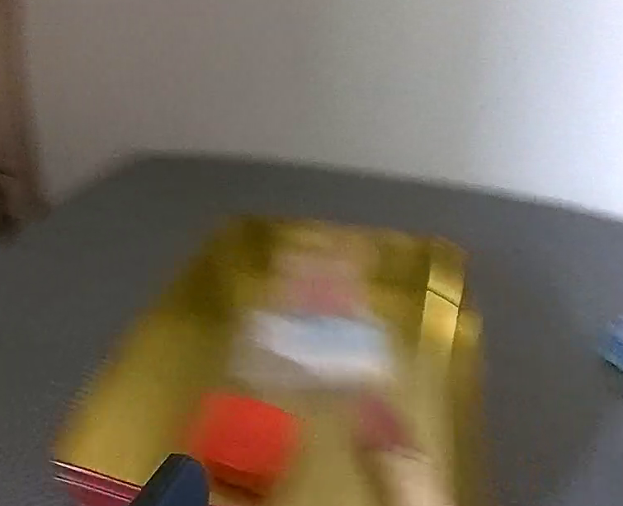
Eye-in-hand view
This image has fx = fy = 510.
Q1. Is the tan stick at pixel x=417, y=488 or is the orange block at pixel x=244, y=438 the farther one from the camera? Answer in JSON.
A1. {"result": "orange block"}

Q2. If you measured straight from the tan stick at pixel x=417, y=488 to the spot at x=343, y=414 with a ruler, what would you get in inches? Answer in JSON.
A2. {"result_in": 3.2}

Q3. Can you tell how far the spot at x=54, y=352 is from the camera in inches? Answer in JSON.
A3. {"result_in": 13.8}

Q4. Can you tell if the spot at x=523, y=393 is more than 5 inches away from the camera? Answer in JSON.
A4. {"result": true}

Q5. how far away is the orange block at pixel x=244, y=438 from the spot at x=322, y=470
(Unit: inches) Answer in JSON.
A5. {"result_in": 1.9}

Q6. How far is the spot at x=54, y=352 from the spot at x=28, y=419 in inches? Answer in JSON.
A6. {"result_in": 2.7}

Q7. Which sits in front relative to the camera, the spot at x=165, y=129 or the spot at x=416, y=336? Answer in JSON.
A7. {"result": "spot at x=416, y=336"}

